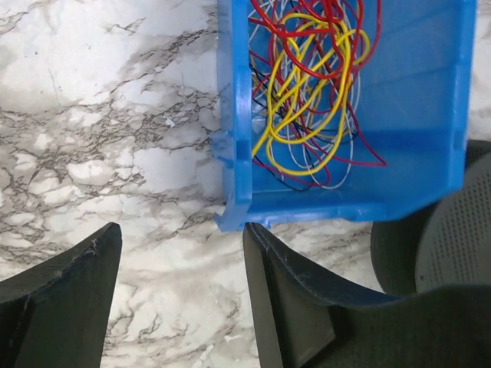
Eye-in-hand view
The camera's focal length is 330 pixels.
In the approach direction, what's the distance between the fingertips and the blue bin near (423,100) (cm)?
11.0 centimetres ahead.

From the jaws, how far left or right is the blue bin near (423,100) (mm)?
163 millimetres to the right, roughly.

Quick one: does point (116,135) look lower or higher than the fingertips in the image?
In the image, point (116,135) appears higher than the fingertips.

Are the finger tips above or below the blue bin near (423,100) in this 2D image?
The finger tips appear below the blue bin near (423,100) in the 2D image.

